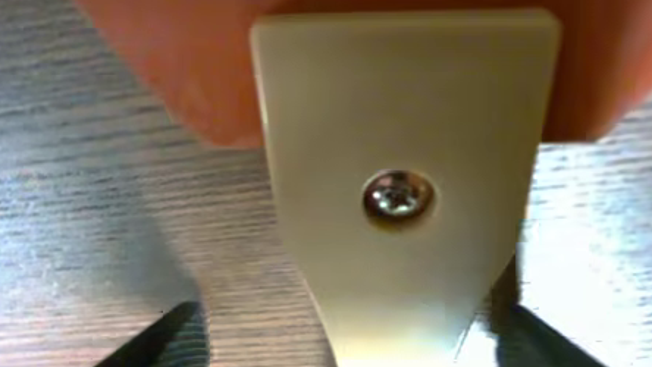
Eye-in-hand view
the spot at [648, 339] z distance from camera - 98mm.
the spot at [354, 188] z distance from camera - 63mm.
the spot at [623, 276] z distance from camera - 89mm.
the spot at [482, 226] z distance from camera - 65mm.
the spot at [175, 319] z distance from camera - 86mm.
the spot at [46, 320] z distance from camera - 108mm.
